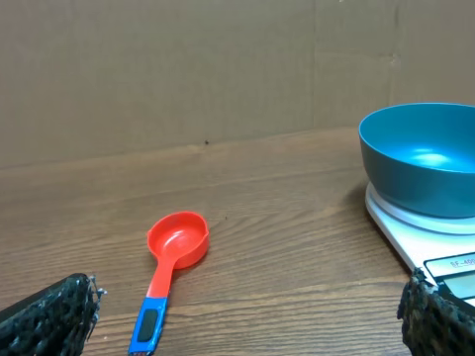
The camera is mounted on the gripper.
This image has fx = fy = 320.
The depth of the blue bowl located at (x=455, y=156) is 38.3 cm.
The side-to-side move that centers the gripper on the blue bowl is 24.5 cm to the right.
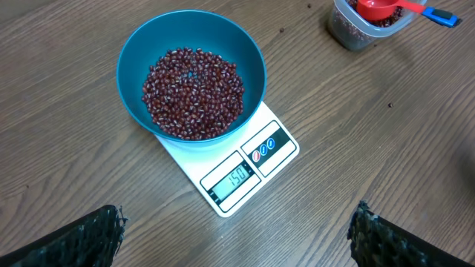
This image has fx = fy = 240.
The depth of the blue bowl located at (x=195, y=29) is 31.1 cm.
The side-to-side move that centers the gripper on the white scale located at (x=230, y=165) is 1.1 cm to the left.
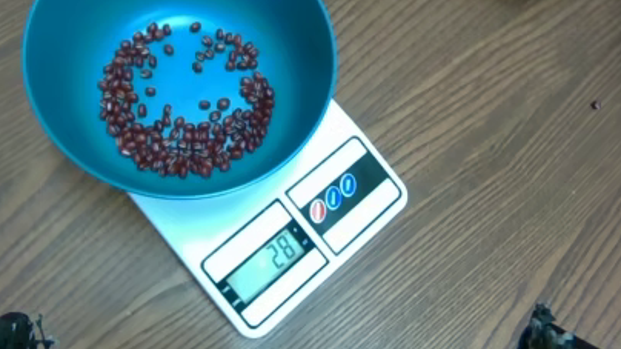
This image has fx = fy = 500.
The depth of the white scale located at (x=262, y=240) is 32.8 cm.
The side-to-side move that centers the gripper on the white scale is 1.4 cm to the left.
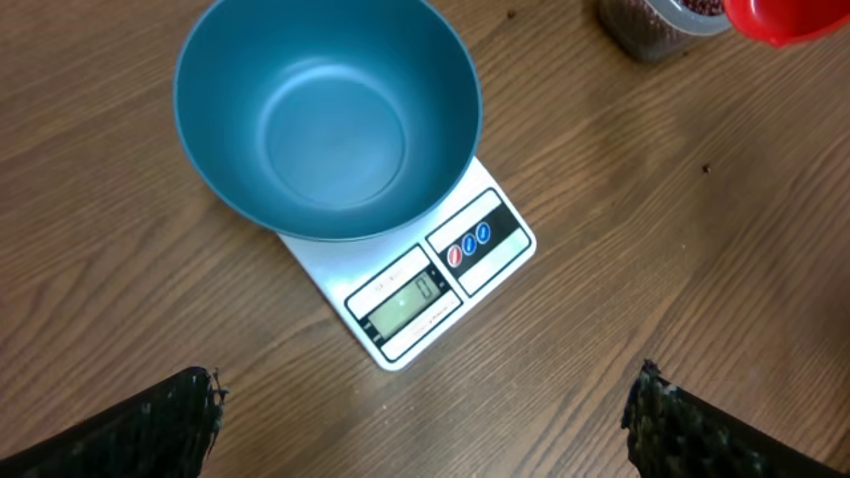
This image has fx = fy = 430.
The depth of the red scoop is 22.0 cm.
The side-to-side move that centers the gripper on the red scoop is 18.2 cm to the right.
